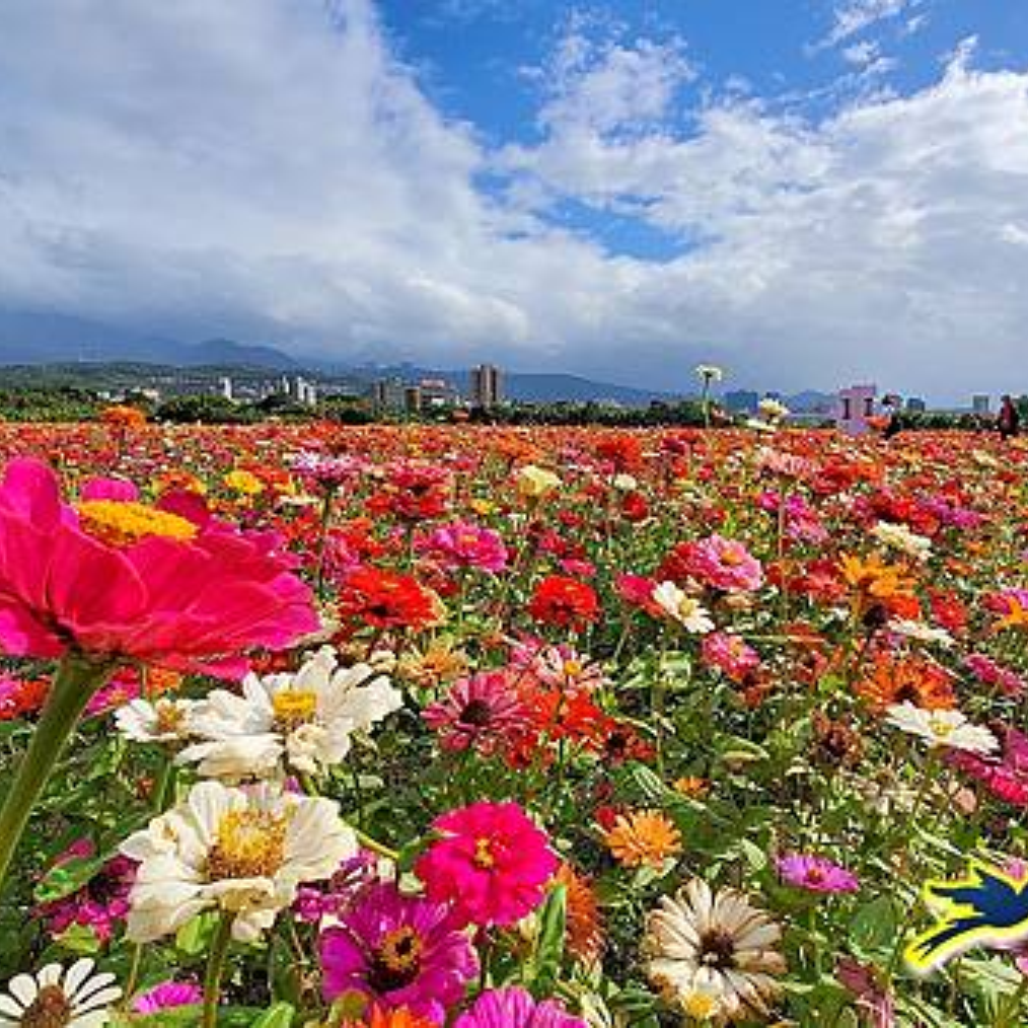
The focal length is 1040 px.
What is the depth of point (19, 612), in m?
0.25
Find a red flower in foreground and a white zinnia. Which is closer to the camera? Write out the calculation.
Red flower in foreground: pixel (86, 570), depth ≈ 24.4 cm
White zinnia: pixel (232, 856), depth ≈ 31.2 cm
Compare the depths: 24.4 < 31.2
Answer: red flower in foreground
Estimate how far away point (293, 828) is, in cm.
32.4
